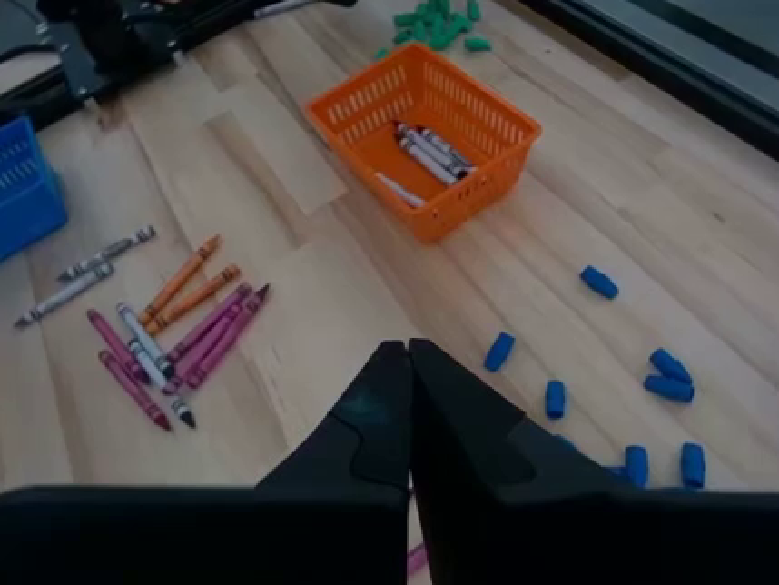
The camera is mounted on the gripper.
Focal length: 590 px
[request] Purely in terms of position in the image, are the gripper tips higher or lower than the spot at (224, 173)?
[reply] lower
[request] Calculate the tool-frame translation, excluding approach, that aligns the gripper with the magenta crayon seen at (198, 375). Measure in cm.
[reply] left by 11.4 centimetres / down by 16.4 centimetres
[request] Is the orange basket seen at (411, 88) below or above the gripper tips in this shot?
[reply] above
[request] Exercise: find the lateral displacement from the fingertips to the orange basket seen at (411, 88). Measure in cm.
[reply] right by 4.4 centimetres
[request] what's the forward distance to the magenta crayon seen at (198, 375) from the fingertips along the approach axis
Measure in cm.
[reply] approx. 26.3 centimetres
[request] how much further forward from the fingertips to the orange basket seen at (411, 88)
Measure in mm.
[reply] approx. 430 millimetres
